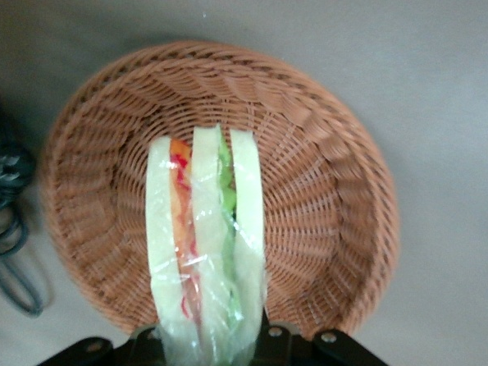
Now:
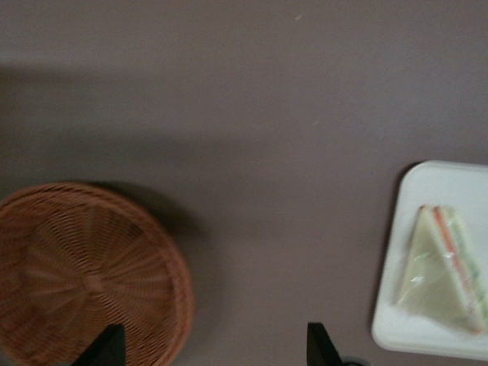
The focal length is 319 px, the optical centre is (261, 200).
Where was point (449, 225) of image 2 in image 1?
out of view
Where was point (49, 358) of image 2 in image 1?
[121, 292]
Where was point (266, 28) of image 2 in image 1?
out of view
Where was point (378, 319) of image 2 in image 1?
out of view
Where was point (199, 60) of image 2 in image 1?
out of view
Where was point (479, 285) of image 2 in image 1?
out of view
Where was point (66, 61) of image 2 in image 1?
out of view
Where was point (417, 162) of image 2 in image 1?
out of view
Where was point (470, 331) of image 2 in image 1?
out of view
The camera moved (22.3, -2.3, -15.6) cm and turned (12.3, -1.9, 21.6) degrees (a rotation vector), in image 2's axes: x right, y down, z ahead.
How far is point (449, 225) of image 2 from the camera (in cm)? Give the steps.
Match in image 1: out of view, so can't triangulate
Estimated depth ≈ 40.3 cm
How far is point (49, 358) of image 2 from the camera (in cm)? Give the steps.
Match in image 1: (121, 292)
Lens distortion: small
Corrected for the turn = (121, 292) rotated by (-12.3, 1.9, -21.6) degrees = (180, 419)
Disparity in x = 180 - 49 = 131 px
Pixels from centre = 180 - 261 = -81 px
Depth = (focal length · move right - pixels from centre · move ahead) / disparity = (319 · 22.3 - (-81) · (-15.6)) / 131 = (7113.7 - 1263.6) / 131 = 5850.1 / 131 = 44.7 cm
